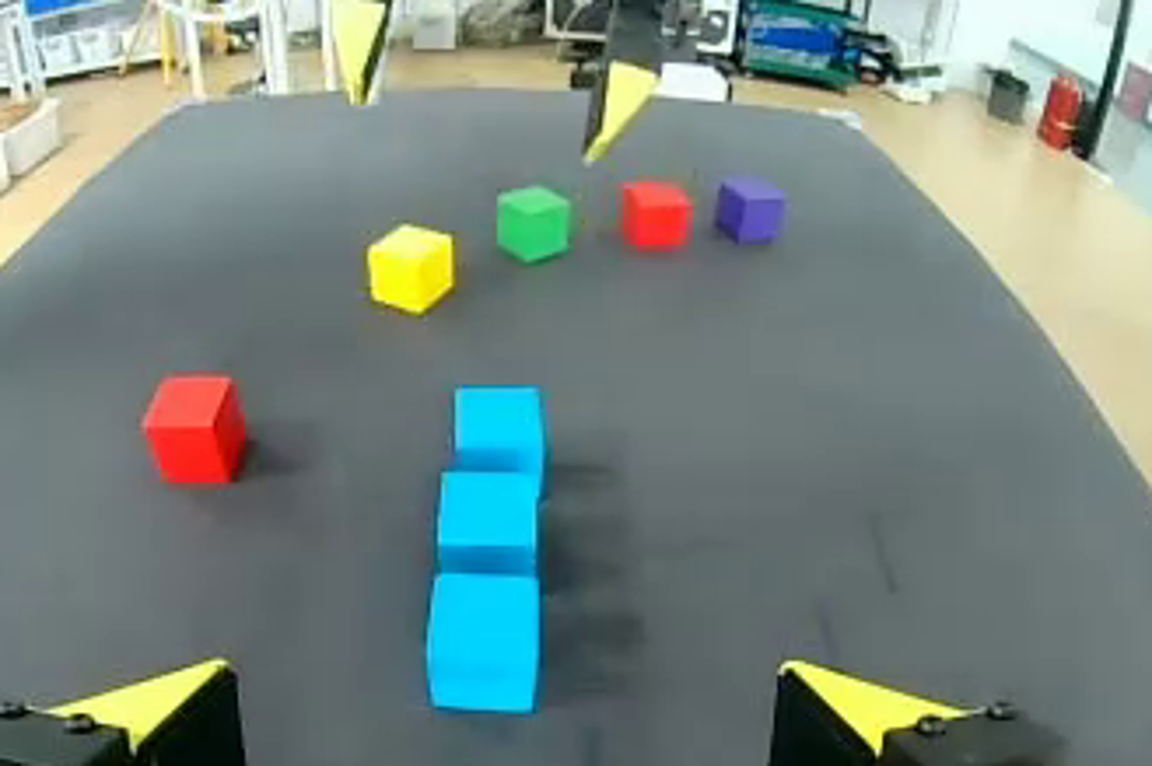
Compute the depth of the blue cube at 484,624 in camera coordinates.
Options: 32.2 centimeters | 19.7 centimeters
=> 19.7 centimeters
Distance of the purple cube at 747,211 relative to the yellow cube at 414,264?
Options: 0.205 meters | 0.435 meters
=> 0.205 meters
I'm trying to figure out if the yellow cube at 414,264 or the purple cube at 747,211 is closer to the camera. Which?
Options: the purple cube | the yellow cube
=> the yellow cube
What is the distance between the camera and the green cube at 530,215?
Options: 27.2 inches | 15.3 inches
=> 15.3 inches
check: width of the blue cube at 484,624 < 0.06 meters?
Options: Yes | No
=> Yes
